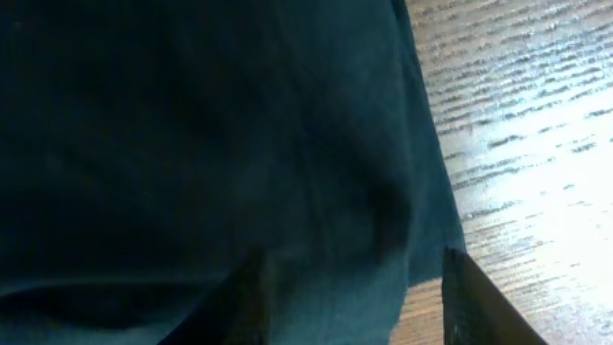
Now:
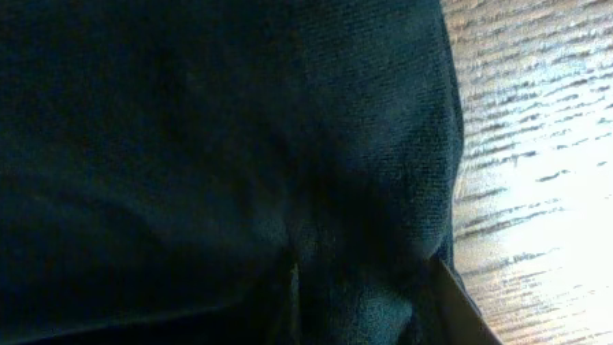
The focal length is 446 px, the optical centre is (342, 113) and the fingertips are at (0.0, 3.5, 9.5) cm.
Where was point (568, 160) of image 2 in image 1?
[515, 127]
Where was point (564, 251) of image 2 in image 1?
[514, 207]
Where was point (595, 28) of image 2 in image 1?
[534, 13]
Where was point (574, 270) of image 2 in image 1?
[523, 224]
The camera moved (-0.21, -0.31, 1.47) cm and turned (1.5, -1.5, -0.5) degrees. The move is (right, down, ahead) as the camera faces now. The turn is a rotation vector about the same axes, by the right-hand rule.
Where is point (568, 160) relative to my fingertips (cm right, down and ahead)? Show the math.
Match in image 1: (515, 127)
Lens distortion: small
Corrected for the turn = (515, 127) rotated by (-1.5, 1.5, 0.5) degrees = (529, 140)
Disparity in x = 529 - 568 = -39 px
Pixels from centre = 529 - 342 = 187 px
Depth = (focal length * move right - pixels from centre * move ahead) / disparity = (446 * (-0.21) - 187 * 1.47) / (-39) = (-93.66 - 274.89) / (-39) = -368.55 / (-39) = 9.5 cm
Right of the camera = (x - centre x) * depth / focal length = (568 - 342) * 9.5 / 446 = 4.8 cm
Down from the camera = (y - centre y) * depth / focal length = (160 - 113) * 9.5 / 446 = 1.0 cm
Offset = (right, down, depth) - fingertips = (4.8, 1.0, 9.5) - (0.0, 3.5, 9.5) = (4.8, -2.5, 0.0) cm
Between the fingers? no
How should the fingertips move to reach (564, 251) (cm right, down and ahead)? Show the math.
Match in image 1: (514, 207)
Lens distortion: small
Corrected for the turn = (514, 207) rotated by (-1.5, 1.5, 0.5) degrees = (528, 222)
Disparity in x = 528 - 564 = -36 px
Pixels from centre = 528 - 342 = 186 px
Depth = (focal length * move right - pixels from centre * move ahead) / disparity = (446 * (-0.21) - 186 * 1.47) / (-36) = (-93.66 - 273.42) / (-36) = -367.08 / (-36) = 10.2 cm
Right of the camera = (x - centre x) * depth / focal length = (564 - 342) * 10.2 / 446 = 5.1 cm
Down from the camera = (y - centre y) * depth / focal length = (251 - 113) * 10.2 / 446 = 3.2 cm
Offset = (right, down, depth) - fingertips = (5.1, 3.2, 10.2) - (0.0, 3.5, 9.5) = (5.1, -0.3, 0.7) cm
Between the fingers? no
